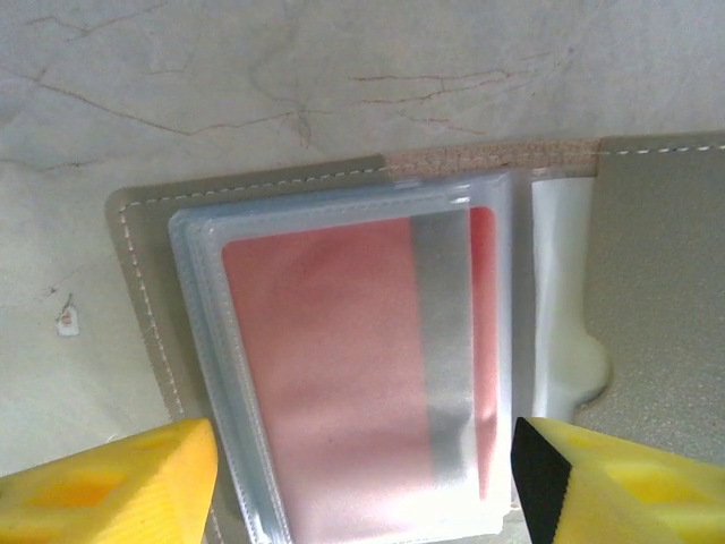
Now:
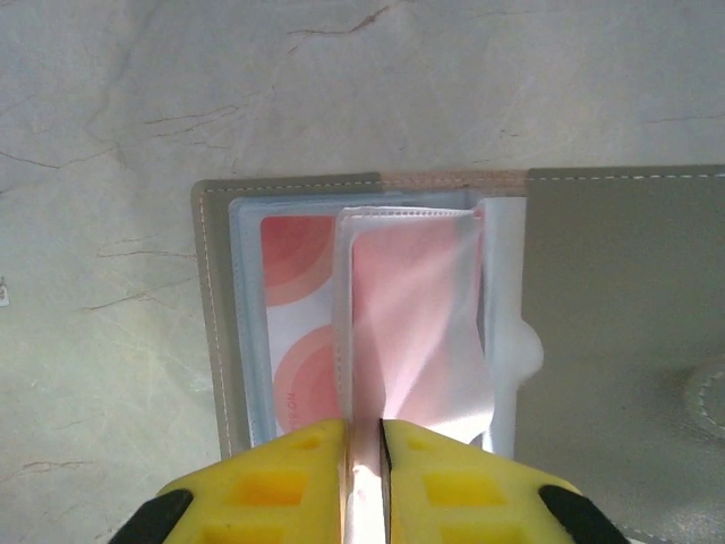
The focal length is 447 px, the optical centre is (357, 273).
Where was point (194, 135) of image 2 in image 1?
[431, 107]
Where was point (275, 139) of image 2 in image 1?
[554, 129]
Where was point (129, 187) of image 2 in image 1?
[309, 176]
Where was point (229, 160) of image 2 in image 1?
[477, 151]
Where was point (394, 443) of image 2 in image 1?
on the gripper
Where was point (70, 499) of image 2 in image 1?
out of view
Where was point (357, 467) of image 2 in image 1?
moved
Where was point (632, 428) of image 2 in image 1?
out of view
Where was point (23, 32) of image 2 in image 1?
out of view
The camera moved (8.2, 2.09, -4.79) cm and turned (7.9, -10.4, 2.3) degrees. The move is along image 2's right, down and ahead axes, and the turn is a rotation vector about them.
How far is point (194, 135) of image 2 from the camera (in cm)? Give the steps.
In image 1: (431, 107)
Lens distortion: small
Corrected for the turn = (431, 107) rotated by (-7.9, 10.4, -2.3) degrees = (507, 164)
Disparity in x = 507 − 194 = 313 px
Pixels from centre = 507 − 357 = 150 px
Depth = (focal length × move right − pixels from centre × move ahead) / disparity = (447 × 8.2 − 150 × (-4.79)) / 313 = (3665.4 − (-718.5)) / 313 = 4383.9 / 313 = 14.0 cm
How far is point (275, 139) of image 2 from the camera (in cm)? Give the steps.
In image 1: (554, 129)
Lens distortion: small
Corrected for the turn = (554, 129) rotated by (-7.9, 10.4, -2.3) degrees = (645, 174)
Disparity in x = 645 − 275 = 370 px
Pixels from centre = 645 − 357 = 288 px
Depth = (focal length × move right − pixels from centre × move ahead) / disparity = (447 × 8.2 − 288 × (-4.79)) / 370 = (3665.4 − (-1379.52)) / 370 = 5044.92 / 370 = 13.6 cm
